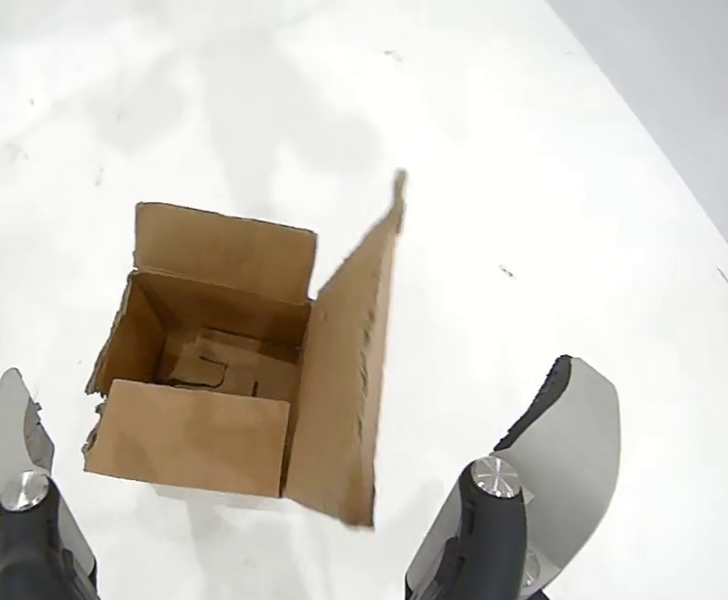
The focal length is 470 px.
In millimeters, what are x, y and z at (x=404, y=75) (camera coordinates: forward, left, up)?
(346, -24, 154)

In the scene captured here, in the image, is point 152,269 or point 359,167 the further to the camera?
point 359,167

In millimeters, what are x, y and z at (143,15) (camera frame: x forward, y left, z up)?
(329, 161, 207)

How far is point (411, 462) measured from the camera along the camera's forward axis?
25.6cm

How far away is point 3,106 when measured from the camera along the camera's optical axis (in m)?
0.286

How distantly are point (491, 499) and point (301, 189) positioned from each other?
0.255m

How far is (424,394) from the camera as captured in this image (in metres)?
0.271

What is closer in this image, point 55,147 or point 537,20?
point 55,147

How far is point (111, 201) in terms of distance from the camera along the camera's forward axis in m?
0.277

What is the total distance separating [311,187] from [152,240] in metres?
0.137

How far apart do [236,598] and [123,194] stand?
247 mm

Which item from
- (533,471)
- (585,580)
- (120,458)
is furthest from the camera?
(585,580)

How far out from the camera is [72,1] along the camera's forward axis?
32.4 cm

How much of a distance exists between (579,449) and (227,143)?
286 mm

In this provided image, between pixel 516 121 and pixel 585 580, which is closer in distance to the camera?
pixel 585 580

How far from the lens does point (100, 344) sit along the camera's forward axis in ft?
0.809

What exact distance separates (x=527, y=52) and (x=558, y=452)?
0.362 m

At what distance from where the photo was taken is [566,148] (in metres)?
0.346

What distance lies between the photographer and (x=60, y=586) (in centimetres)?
5.8

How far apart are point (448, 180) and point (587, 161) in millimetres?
100

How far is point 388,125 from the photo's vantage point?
1.081 ft

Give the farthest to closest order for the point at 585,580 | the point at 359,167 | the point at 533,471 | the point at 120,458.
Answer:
1. the point at 359,167
2. the point at 585,580
3. the point at 120,458
4. the point at 533,471

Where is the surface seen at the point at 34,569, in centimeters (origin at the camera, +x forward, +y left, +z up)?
(6.0, 5.1, -4.2)
